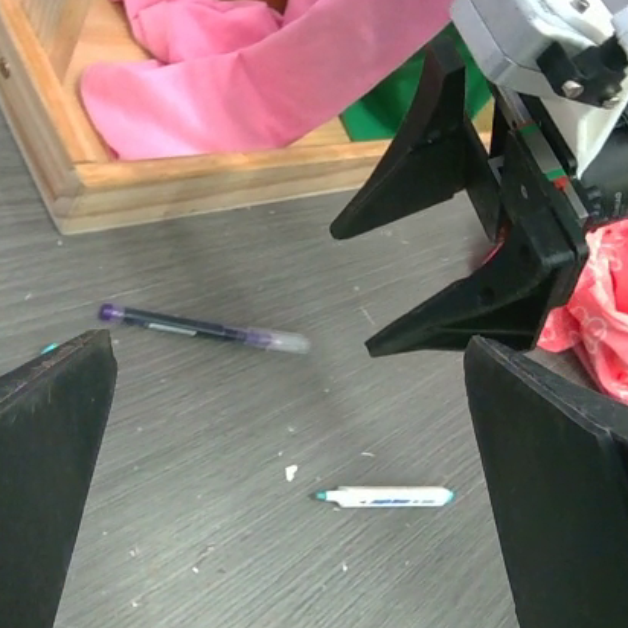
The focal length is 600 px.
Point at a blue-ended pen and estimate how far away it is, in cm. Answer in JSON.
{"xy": [272, 340], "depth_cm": 40.1}
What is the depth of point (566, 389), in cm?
10.5
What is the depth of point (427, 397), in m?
0.47
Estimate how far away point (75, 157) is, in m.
0.33
